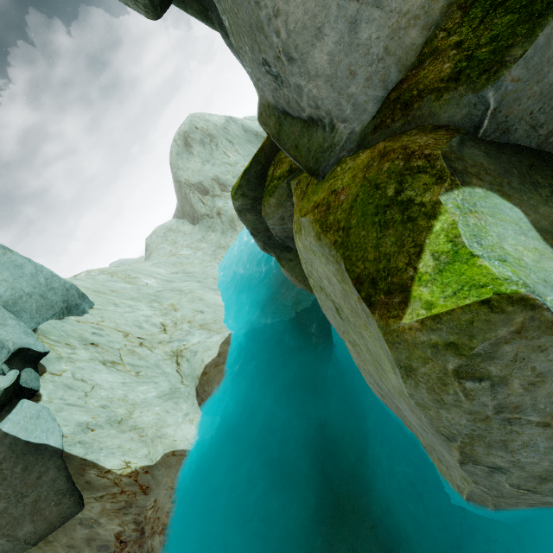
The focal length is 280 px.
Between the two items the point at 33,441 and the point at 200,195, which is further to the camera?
the point at 200,195

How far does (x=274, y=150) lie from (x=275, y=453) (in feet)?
42.5

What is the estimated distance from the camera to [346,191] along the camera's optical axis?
3914 millimetres

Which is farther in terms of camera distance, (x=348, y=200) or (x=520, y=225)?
(x=348, y=200)

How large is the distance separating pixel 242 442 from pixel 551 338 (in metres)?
14.1

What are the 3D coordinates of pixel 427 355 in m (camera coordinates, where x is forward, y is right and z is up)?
(2.85, 1.55, -0.81)

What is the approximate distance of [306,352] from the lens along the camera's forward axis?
17109mm

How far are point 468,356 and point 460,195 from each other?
1.61m

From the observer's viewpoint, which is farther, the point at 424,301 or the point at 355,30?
the point at 355,30

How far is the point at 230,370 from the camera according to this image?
51.8ft

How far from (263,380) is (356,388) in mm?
5960

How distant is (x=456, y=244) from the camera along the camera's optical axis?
2.71 m

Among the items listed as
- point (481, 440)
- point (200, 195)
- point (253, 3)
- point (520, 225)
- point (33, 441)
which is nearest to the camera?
point (520, 225)

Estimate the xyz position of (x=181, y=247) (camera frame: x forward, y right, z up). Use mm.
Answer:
(34000, -11741, 3559)

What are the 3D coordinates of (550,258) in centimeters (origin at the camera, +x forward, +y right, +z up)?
(262, 260, 17)

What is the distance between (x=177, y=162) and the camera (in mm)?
38500

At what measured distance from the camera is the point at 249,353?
17.0m

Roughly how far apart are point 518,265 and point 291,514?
43.7 feet

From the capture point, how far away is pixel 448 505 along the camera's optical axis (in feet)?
24.1

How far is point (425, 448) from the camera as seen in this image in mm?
6191

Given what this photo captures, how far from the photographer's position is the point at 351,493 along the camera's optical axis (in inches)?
441

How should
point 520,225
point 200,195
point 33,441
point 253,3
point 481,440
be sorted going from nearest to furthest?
point 520,225 → point 481,440 → point 253,3 → point 33,441 → point 200,195

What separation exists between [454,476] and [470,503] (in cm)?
90
